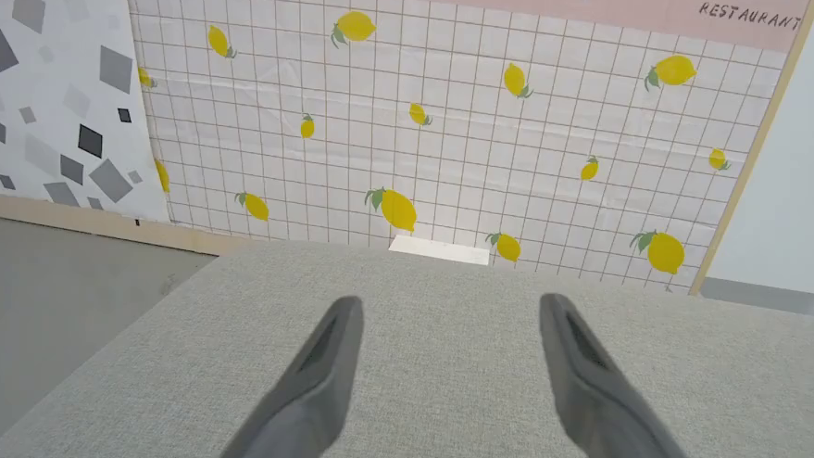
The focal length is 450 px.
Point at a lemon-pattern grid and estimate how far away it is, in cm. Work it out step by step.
Pixel: (580, 162)
Endpoints: (143, 94), (740, 171)
Apparent size = sqrt((740 - 143)^2 + (171 - 94)^2) = 602 px
Physical size ≈ 126.5 cm
Depth = focal length * physical size / apparent size = 450 * 126.5 / 602 = 94.6 cm
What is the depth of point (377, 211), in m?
1.036
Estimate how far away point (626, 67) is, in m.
0.822
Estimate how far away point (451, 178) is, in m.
0.971
